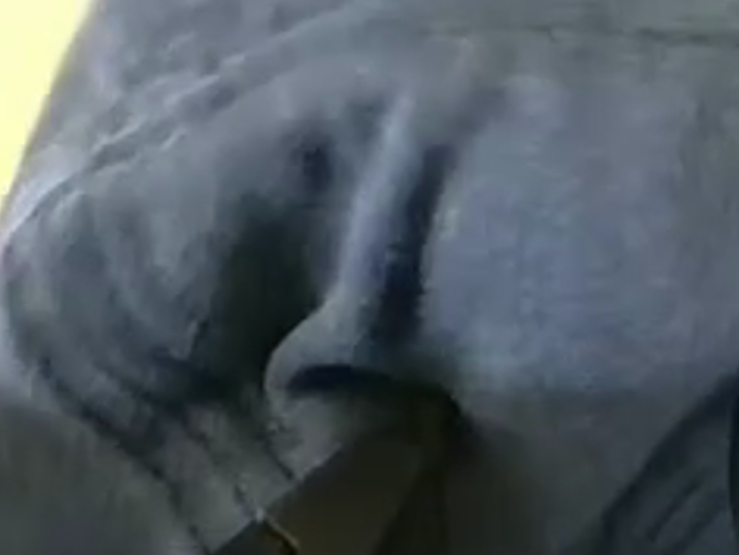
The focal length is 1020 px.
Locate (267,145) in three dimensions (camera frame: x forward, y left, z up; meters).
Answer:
(0.102, 0.010, 0.013)

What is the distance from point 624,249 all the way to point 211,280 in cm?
4.1

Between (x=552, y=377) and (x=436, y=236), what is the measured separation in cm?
1.8

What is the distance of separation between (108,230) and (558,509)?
0.174ft

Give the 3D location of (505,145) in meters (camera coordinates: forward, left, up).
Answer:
(0.097, -0.013, 0.013)

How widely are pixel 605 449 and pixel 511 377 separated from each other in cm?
1.2

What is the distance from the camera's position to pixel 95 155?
0.358 ft

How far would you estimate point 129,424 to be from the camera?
10.8 cm

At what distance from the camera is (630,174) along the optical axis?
0.309ft

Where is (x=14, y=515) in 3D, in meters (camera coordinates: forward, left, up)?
(0.110, 0.036, -0.024)

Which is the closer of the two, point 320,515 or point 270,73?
point 320,515

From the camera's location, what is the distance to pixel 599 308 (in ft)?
0.311

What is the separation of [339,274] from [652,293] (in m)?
0.031

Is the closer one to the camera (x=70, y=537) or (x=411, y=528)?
(x=411, y=528)

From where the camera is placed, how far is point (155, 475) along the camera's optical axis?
0.354ft

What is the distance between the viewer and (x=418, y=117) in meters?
0.098

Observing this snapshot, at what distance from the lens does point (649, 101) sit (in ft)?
0.310

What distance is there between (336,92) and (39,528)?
0.054m

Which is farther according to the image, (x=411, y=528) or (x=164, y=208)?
(x=164, y=208)

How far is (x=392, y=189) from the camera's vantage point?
99 millimetres

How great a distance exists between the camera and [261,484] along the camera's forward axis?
10.6cm
